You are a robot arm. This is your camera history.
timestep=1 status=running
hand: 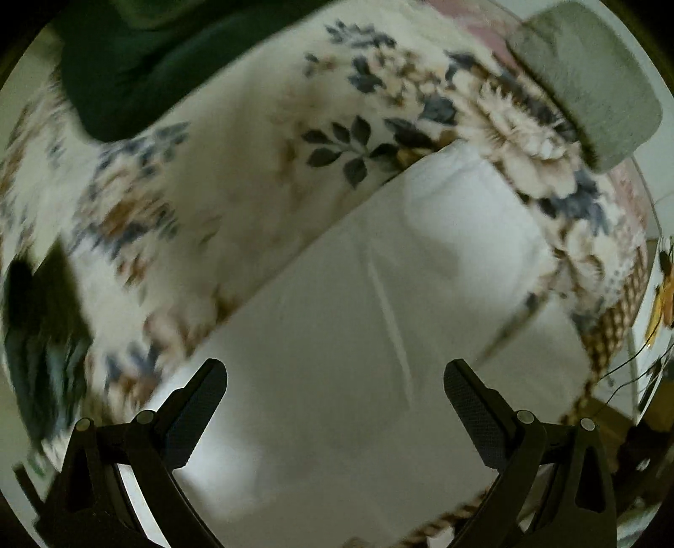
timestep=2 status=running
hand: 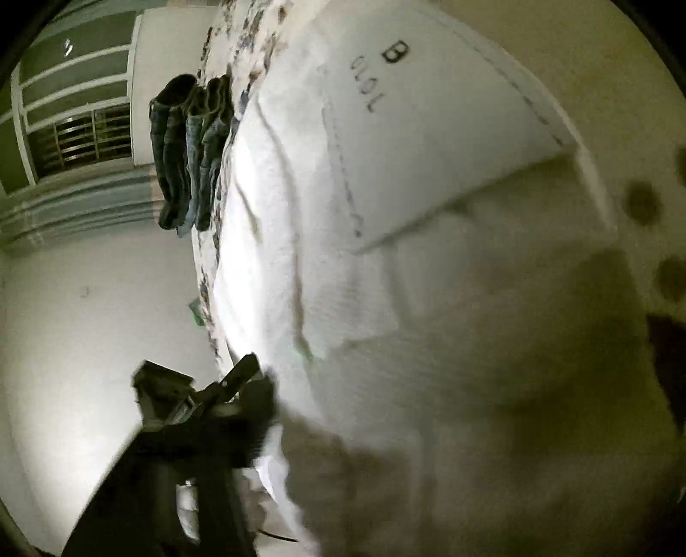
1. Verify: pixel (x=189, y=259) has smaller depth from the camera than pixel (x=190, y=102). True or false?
False
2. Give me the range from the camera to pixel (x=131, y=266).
69.3 inches
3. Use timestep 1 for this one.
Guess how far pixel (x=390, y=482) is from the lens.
4.1 inches
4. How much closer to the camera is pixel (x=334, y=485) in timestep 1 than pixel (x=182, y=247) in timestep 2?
77.0 inches
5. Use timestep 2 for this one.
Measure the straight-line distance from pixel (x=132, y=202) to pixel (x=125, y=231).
13.3 inches
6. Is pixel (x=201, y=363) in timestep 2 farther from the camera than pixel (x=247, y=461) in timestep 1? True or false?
True
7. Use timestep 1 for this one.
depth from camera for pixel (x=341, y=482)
4.1 inches
